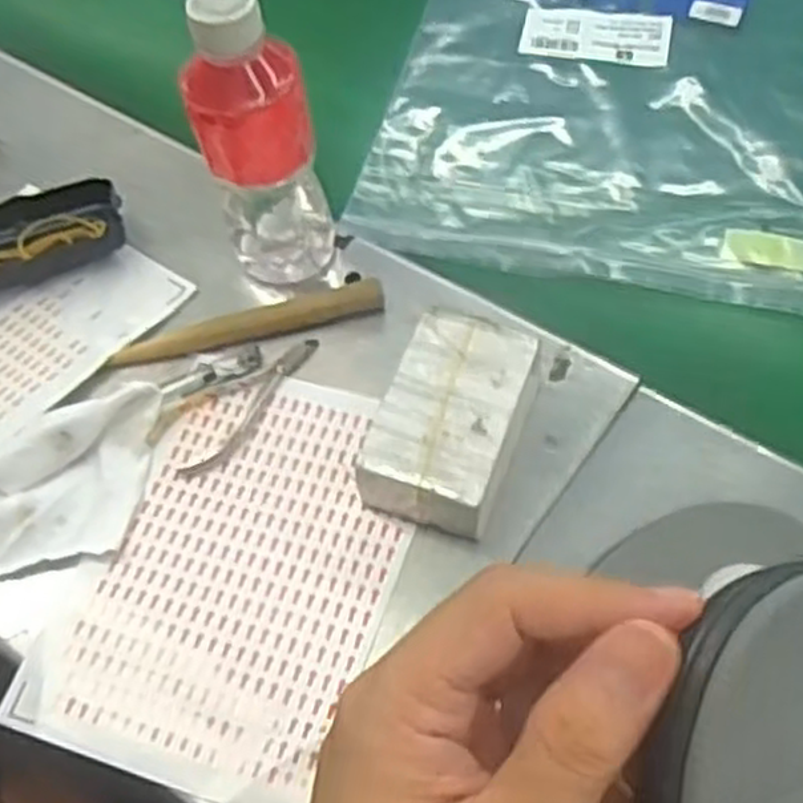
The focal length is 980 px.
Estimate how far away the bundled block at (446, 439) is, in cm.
47.9
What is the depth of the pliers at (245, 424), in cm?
51.9
